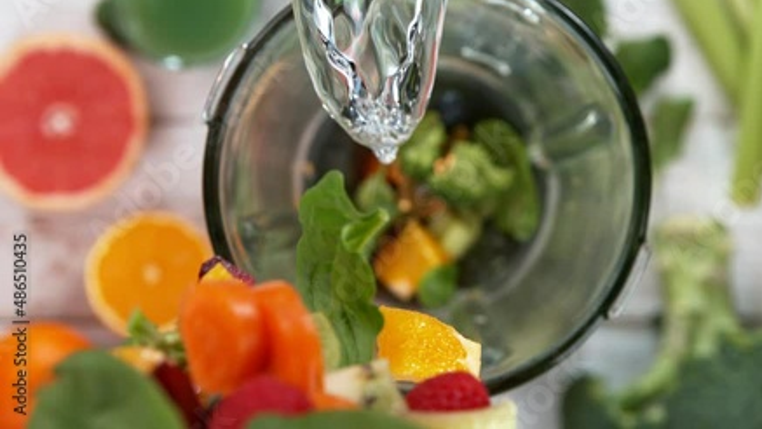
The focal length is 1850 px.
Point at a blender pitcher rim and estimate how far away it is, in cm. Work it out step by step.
Location: (611, 77)
Opposite edges: (210, 98), (649, 206)
Span in the image = sqrt((649 - 210)^2 + (206 - 98)^2) = 452 px
Physical span: about 15.9 cm
Distance = focal length * physical span / span in the image = 1850 * 15.9 / 452 = 65.1 cm
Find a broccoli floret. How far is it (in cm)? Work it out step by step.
Location: (469, 177)
Opposite edges: (433, 170), (510, 185)
Span in the image = sqrt((510 - 433)^2 + (185 - 170)^2) = 78 px
Physical span: about 3.1 cm
Distance = focal length * physical span / span in the image = 1850 * 3.1 / 78 = 73.5 cm
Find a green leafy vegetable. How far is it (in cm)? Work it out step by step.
Location: (340, 265)
Opposite edges: (325, 177), (356, 363)
Span in the image = sqrt((356 - 325)^2 + (363 - 177)^2) = 189 px
Physical span: about 5.2 cm
Distance = focal length * physical span / span in the image = 1850 * 5.2 / 189 = 50.9 cm
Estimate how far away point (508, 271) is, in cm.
73.5
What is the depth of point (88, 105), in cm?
76.5
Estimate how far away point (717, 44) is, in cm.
77.5
